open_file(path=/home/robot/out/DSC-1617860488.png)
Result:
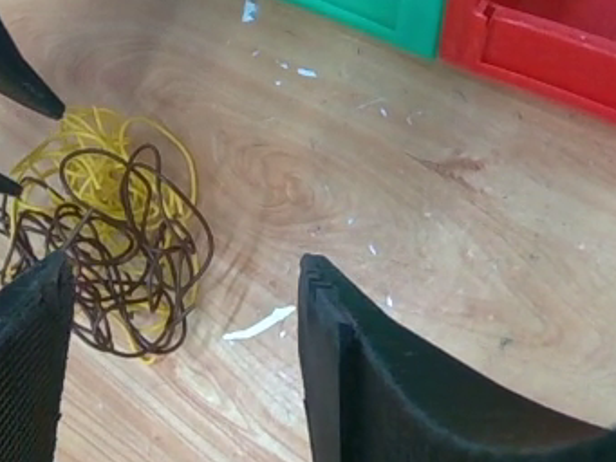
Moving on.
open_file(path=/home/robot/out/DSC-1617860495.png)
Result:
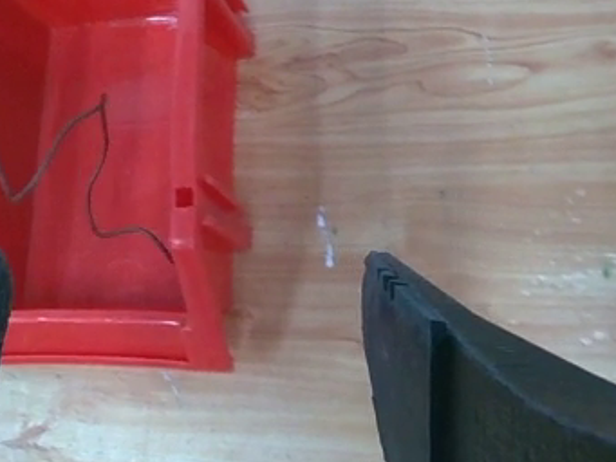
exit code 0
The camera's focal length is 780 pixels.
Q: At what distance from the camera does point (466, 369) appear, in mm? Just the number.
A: 94
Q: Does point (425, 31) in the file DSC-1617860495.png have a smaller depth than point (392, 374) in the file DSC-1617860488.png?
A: No.
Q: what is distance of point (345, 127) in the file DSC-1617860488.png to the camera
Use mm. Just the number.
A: 319
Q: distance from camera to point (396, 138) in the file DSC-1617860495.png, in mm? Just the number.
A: 332
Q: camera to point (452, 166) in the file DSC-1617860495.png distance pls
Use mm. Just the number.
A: 324
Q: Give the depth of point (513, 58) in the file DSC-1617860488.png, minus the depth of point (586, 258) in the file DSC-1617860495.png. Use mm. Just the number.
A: -46
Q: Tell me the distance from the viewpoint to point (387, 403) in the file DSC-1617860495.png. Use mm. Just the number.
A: 135
